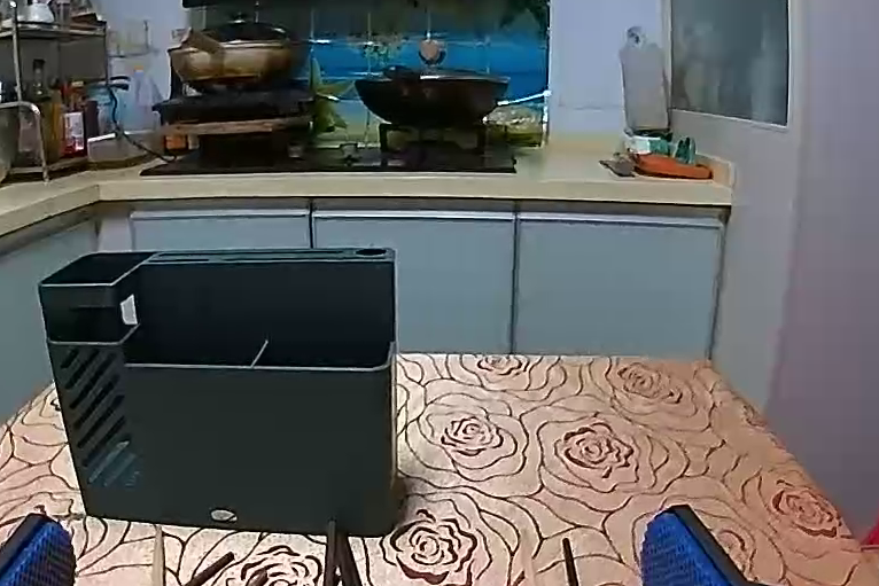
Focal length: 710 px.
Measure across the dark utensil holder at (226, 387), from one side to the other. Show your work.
Actual span ≈ 17.1 cm
Edge pixels: (216, 253), (219, 525)
Span in pixels = √((219 - 216)² + (525 - 253)²) = 272 px
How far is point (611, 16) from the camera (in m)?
1.54
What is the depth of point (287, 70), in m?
1.45
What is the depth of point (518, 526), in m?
0.42
